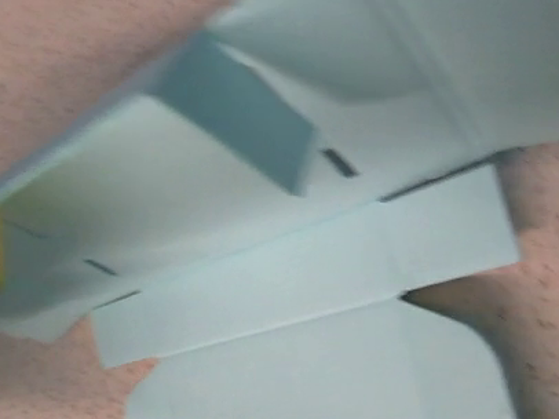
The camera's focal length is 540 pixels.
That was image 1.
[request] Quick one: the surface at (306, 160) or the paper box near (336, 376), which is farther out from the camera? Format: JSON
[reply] {"answer": "paper box near (336, 376)"}
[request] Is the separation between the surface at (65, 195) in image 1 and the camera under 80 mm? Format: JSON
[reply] {"answer": false}
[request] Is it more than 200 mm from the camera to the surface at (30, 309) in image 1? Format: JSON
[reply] {"answer": true}
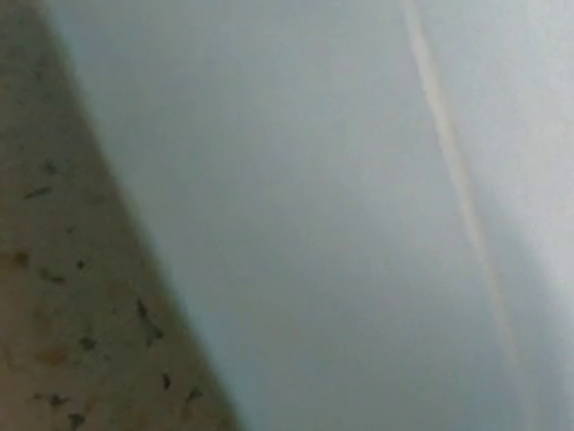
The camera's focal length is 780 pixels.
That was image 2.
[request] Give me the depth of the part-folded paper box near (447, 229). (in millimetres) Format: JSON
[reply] {"answer_mm": 118}
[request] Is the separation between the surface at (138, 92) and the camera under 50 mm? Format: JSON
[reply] {"answer": false}
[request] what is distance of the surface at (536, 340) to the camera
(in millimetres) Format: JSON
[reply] {"answer_mm": 136}
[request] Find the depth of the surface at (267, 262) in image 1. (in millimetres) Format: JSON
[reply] {"answer_mm": 254}
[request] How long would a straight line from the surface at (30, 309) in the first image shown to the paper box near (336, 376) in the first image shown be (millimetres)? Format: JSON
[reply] {"answer_mm": 174}
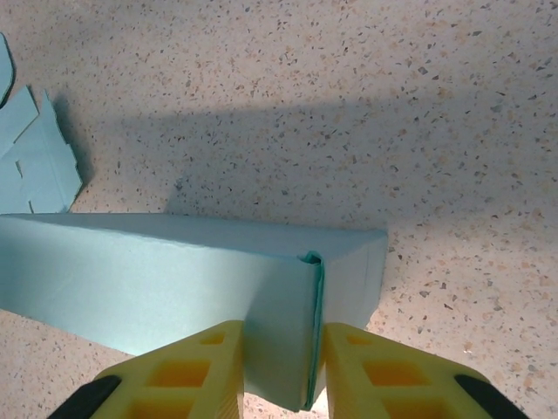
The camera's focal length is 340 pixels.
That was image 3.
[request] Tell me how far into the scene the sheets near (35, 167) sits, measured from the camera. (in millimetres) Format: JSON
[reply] {"answer_mm": 310}
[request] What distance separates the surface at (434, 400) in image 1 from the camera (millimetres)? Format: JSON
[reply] {"answer_mm": 211}
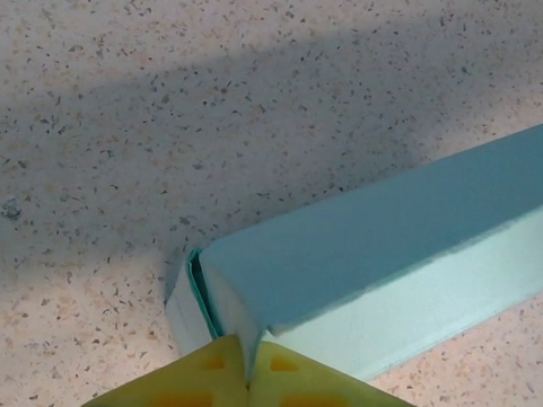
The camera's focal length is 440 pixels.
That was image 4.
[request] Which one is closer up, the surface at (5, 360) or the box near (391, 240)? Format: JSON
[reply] {"answer": "box near (391, 240)"}
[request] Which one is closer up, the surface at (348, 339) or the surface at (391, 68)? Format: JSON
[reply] {"answer": "surface at (348, 339)"}
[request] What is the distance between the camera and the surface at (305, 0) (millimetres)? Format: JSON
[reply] {"answer_mm": 238}
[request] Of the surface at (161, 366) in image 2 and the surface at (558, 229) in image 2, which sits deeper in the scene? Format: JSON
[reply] {"answer": "surface at (558, 229) in image 2"}
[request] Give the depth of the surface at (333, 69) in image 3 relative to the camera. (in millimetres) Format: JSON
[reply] {"answer_mm": 195}
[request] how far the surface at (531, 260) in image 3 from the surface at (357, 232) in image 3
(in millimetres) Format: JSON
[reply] {"answer_mm": 78}
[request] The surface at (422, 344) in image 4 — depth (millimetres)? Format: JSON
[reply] {"answer_mm": 118}
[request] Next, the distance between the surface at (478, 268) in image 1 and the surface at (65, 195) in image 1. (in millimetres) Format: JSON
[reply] {"answer_mm": 155}
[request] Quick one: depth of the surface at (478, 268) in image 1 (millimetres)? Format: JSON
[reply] {"answer_mm": 208}
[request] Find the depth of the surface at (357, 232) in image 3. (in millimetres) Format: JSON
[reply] {"answer_mm": 169}
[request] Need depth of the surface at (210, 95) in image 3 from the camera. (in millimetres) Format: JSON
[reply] {"answer_mm": 231}
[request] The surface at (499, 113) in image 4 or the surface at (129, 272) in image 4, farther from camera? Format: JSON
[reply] {"answer": "surface at (499, 113) in image 4"}
